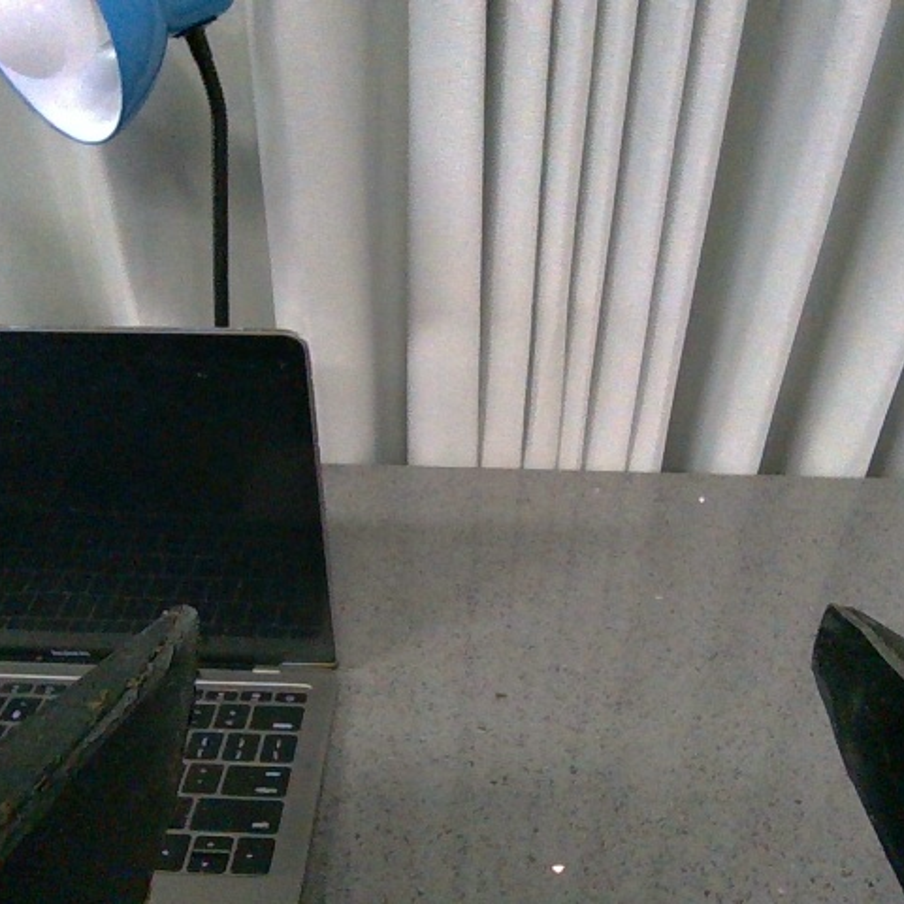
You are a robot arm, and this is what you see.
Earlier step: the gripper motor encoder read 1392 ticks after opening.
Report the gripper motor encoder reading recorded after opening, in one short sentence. The encoder read 1392 ticks after opening.
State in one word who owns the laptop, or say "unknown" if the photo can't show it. Unknown
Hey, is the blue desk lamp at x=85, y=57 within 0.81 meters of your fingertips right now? yes
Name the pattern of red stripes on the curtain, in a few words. No red stripes; it's plain whitish.
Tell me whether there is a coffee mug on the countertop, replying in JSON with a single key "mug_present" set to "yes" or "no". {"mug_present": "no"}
